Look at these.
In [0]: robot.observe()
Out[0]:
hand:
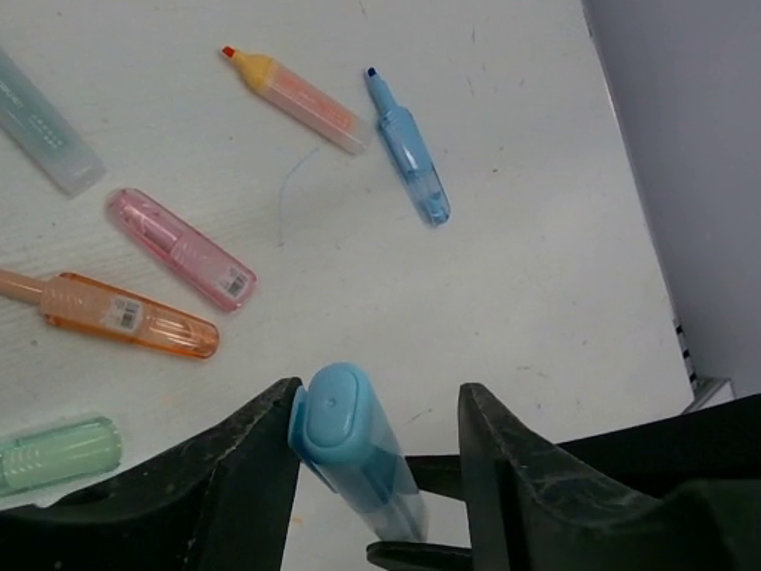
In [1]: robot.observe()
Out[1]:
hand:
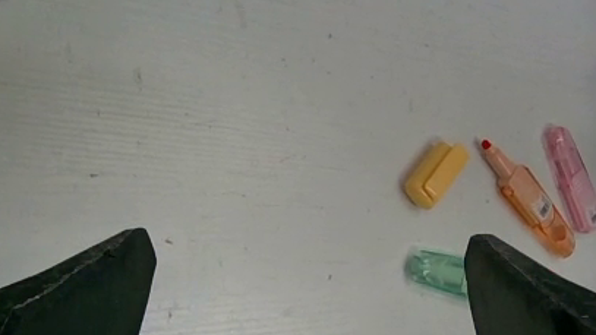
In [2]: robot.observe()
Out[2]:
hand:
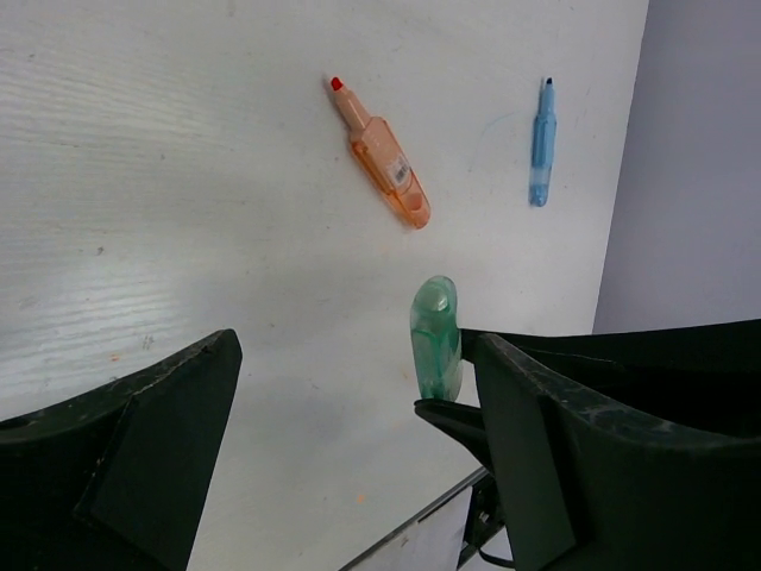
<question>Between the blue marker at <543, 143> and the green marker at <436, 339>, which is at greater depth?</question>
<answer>The blue marker.</answer>
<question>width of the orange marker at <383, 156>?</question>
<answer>Approx. 2.8 centimeters.</answer>
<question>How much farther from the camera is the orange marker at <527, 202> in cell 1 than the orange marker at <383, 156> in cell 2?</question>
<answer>12.3 centimeters.</answer>
